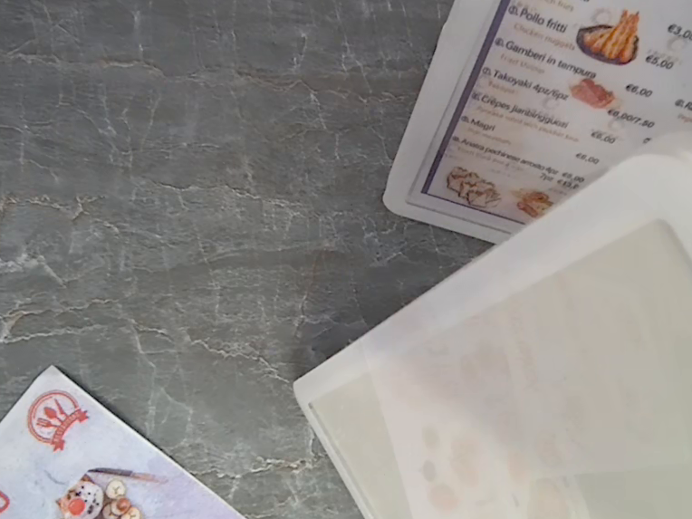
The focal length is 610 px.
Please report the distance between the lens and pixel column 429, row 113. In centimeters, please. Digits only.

24.5

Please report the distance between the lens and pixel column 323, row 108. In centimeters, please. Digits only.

31.3

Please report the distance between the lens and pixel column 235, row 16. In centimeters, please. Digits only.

31.7

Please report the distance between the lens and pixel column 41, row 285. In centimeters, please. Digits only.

28.1

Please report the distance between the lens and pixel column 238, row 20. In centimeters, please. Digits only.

31.7

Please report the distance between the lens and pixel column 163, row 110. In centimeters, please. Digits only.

30.3

